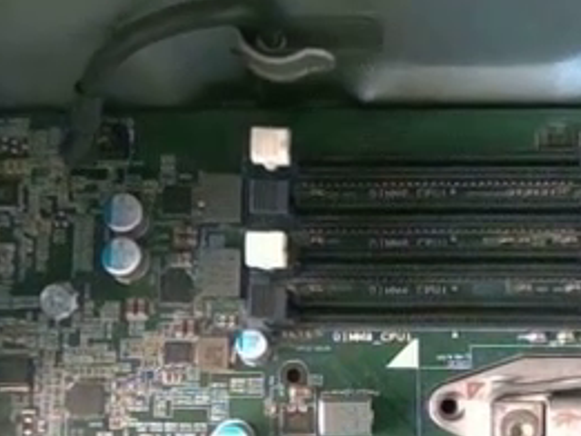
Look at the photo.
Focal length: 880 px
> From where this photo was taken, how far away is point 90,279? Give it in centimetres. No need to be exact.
Approximately 19 cm.
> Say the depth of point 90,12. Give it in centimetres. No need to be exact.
Approximately 16 cm.
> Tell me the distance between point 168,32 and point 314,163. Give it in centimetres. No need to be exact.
Approximately 5 cm.
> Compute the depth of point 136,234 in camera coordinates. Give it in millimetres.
Approximately 185 mm.
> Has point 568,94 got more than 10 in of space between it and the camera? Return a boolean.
False
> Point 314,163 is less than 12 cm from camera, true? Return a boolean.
False
